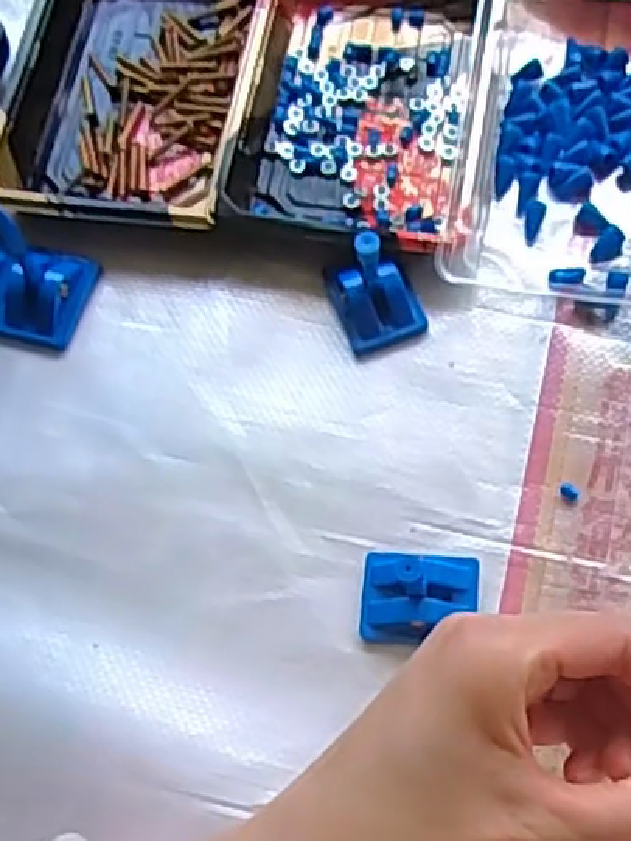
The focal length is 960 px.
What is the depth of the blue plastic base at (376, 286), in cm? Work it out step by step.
Opposite edges: (356, 233), (404, 345)
Physical span ~ 5.1 cm
Span in the image = sqrt((404 - 356)**2 + (345 - 233)**2) = 122 px
Depth = focal length * physical span / span in the image = 960 * 5.1 / 122 = 40.1 cm
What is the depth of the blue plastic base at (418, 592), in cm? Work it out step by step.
Opposite edges: (359, 600), (478, 600)
Physical span ~ 4.5 cm
Span in the image = 478 - 359 = 119 px
Depth = focal length * physical span / span in the image = 960 * 4.5 / 119 = 36.3 cm
